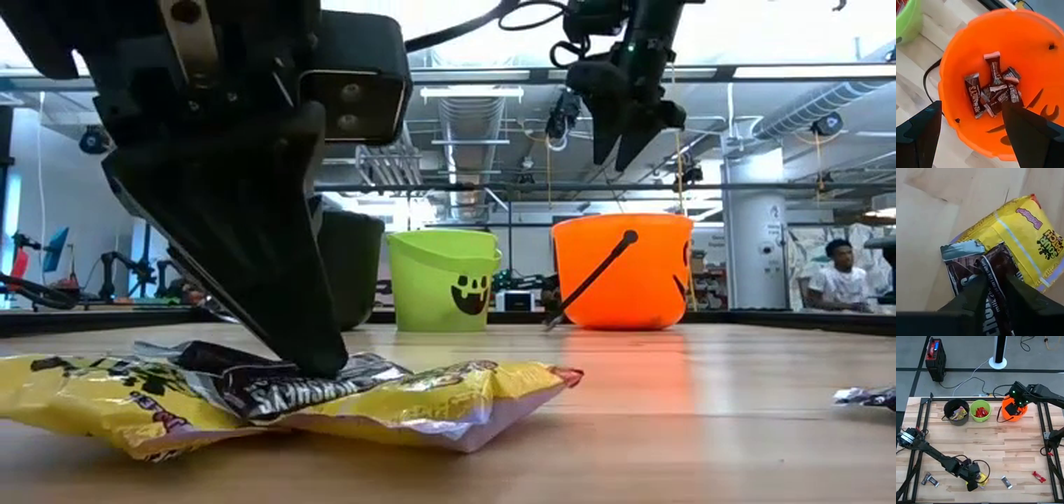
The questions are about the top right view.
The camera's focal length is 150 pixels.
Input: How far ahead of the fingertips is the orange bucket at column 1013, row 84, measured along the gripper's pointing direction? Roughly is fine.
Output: The gripper's remaining advance to be level with the orange bucket at column 1013, row 84 is 178 mm.
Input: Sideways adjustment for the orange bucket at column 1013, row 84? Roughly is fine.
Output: The left-right offset of the orange bucket at column 1013, row 84 with respect to the end effector is 89 mm to the right.
